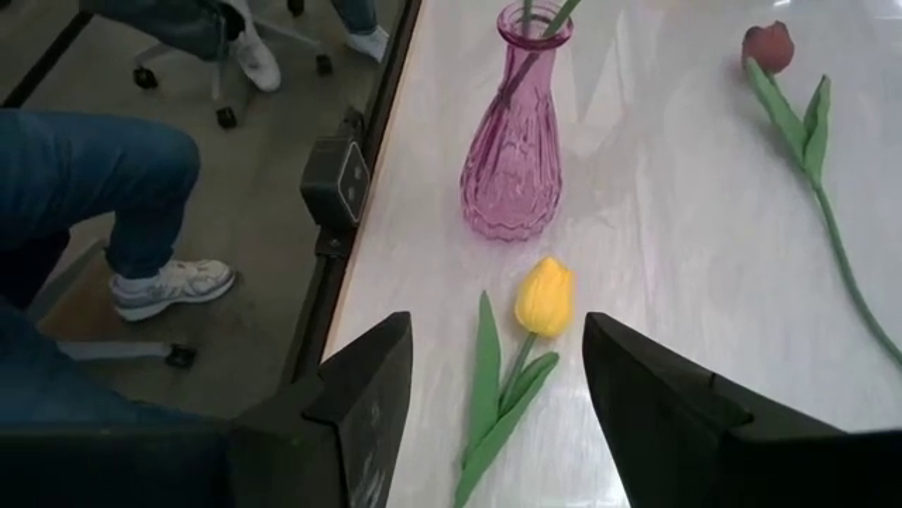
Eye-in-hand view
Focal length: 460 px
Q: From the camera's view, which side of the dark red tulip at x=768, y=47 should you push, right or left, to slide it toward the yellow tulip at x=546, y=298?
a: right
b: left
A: a
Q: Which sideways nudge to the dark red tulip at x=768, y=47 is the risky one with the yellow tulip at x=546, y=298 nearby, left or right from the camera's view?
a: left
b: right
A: a
